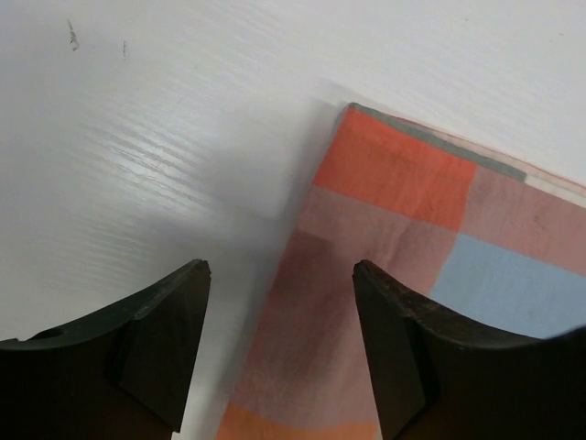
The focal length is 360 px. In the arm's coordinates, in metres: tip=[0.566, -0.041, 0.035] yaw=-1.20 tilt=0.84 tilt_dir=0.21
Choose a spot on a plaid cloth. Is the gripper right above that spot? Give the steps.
Plaid cloth: pixel (474, 228)
Going straight down, the gripper lands at: (278, 260)
Offset right in the image ≈ 0.097 m
Offset up in the image ≈ 0.013 m
Image right, in the arm's axes = (cos(yaw), sin(yaw)) = (cos(-1.20), sin(-1.20)) = (0.362, -0.932)
Image up, in the arm's axes = (-sin(yaw), cos(yaw)) = (0.932, 0.362)
Move = offset right * image right + offset up * image up = 0.097 * (0.362, -0.932) + 0.013 * (0.932, 0.362) = (0.047, -0.086) m
New position = tip + move = (0.566, -0.041) + (0.047, -0.086) = (0.613, -0.127) m
Length of the move = sqrt(0.047^2 + (-0.086)^2) = 0.098 m
Lined up (within 0.02 m)? 0.098 >= 0.02, so no
